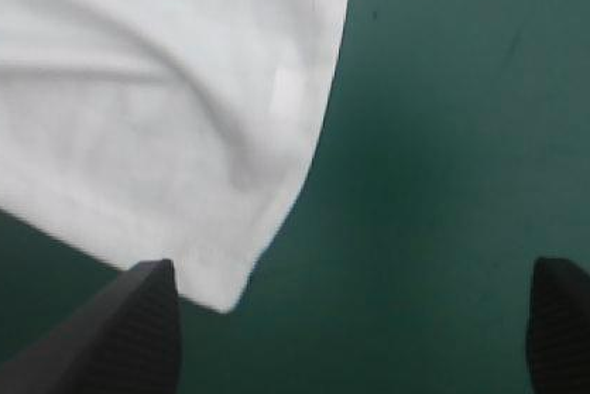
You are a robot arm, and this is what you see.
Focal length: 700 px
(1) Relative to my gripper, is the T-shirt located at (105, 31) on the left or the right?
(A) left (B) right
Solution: A
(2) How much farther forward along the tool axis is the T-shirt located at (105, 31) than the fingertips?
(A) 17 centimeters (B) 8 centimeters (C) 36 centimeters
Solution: A
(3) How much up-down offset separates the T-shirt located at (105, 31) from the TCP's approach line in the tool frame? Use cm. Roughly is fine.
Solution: 1 centimeter up
